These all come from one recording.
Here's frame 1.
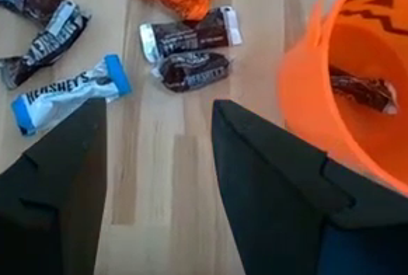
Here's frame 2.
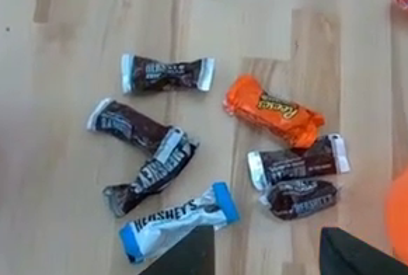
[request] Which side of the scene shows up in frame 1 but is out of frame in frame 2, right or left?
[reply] right
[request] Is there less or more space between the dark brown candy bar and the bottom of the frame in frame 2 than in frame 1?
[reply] less
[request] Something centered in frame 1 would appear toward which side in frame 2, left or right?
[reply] right
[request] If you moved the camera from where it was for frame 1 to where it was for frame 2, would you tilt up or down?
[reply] up
